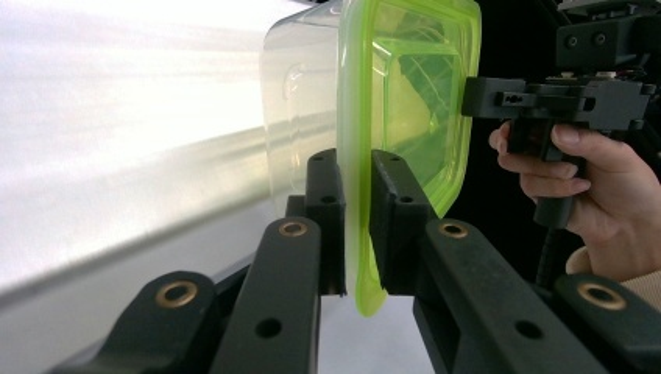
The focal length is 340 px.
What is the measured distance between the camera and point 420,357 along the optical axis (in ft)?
1.490

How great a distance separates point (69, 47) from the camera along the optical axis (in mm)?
301

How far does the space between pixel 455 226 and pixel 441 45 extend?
14.9cm

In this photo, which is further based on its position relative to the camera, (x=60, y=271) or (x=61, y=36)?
(x=61, y=36)

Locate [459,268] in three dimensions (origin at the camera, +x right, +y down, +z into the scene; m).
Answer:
(0.024, 0.015, 0.063)

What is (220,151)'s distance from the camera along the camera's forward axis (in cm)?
39.6

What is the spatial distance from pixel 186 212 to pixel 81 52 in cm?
17.4

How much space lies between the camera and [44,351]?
0.223m

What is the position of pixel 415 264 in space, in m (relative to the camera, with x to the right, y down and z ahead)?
(0.021, 0.019, 0.085)

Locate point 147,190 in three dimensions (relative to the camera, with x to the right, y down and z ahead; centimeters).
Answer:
(-17.4, 0.3, 31.9)

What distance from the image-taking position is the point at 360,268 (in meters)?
0.118

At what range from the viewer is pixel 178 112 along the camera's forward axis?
0.371 m

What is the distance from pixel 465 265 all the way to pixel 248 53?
44.7cm

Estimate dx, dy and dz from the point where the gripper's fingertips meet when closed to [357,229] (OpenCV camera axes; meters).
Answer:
(0.004, 0.018, 0.001)

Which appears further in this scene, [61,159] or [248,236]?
[248,236]

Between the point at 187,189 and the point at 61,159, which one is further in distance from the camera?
the point at 187,189

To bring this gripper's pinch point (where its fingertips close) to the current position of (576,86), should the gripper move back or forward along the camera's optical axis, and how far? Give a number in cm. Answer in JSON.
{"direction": "forward", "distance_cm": 10.3}

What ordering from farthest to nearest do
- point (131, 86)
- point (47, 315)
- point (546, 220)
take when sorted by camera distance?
point (131, 86) > point (546, 220) > point (47, 315)

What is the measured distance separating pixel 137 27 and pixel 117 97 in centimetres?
7.6

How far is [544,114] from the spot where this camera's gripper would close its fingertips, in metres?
0.182

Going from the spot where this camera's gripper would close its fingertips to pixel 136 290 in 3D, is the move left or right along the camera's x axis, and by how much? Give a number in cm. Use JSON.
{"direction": "left", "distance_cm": 16.3}

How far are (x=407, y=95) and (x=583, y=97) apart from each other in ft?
0.376

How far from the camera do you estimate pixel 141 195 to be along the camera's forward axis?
314 millimetres

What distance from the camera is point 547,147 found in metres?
0.237

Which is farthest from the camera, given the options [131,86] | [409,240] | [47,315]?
[131,86]

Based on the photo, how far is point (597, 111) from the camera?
21.4cm

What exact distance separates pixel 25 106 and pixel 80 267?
14.3 centimetres
